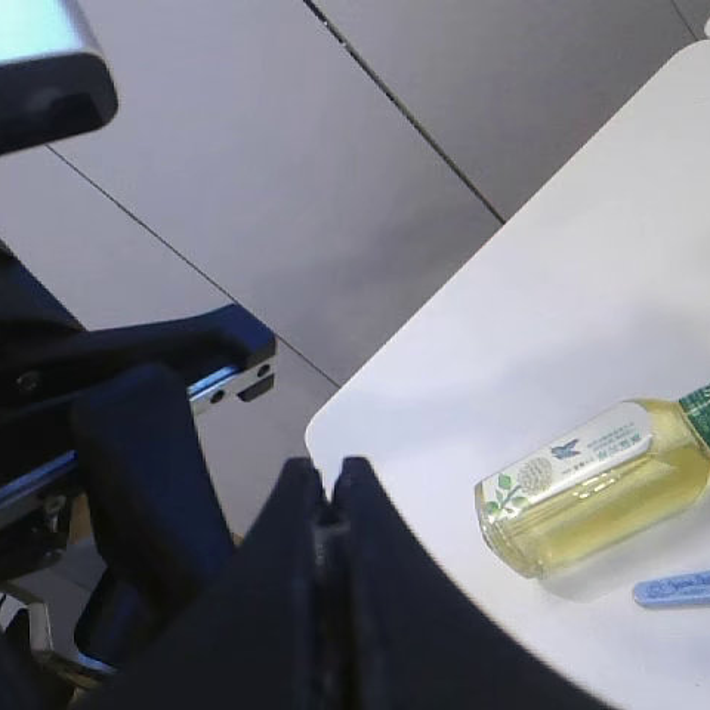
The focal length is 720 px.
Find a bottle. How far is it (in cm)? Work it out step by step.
Pixel: (632, 457)
Endpoints: (614, 407), (670, 517)
Size in pixels = √((670 - 614)² + (517 - 407)²) = 123 px
True size ≈ 7.5 cm
Distance from the camera = focal length · true size / size in pixels = 720 · 7.5 / 123 = 43.9 cm
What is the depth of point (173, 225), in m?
1.29
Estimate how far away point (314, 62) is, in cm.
120.6
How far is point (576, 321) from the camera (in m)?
0.66
